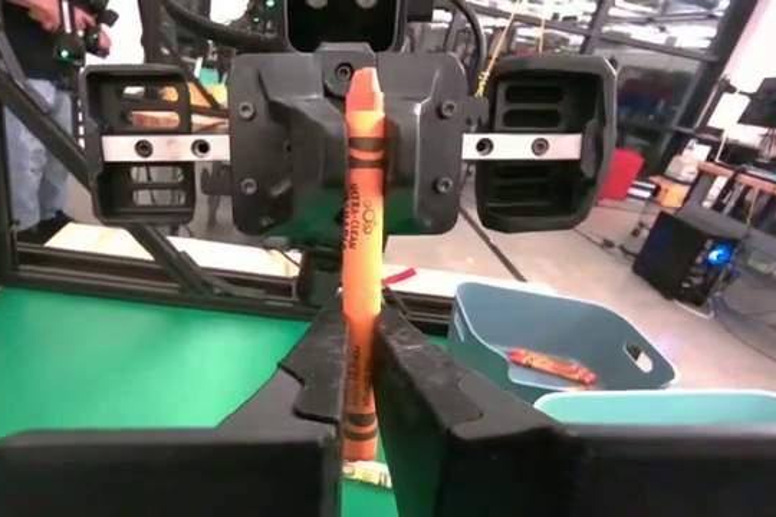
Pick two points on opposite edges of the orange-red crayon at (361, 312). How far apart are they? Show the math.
Real size: about 8.3 cm
Edge pixels: (358, 460), (366, 69)
Apparent size = sqrt((366 - 358)^2 + (460 - 69)^2) = 391 px
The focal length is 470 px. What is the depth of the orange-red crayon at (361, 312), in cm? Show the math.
Distance from the camera = focal length * real size / apparent size = 470 * 8.3 / 391 = 10.0 cm
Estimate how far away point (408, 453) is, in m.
0.076
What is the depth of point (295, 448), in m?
0.035
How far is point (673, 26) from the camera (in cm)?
382.4
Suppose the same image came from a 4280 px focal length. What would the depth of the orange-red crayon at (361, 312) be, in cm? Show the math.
Distance from the camera = focal length * real size / apparent size = 4280 * 8.3 / 391 = 90.9 cm
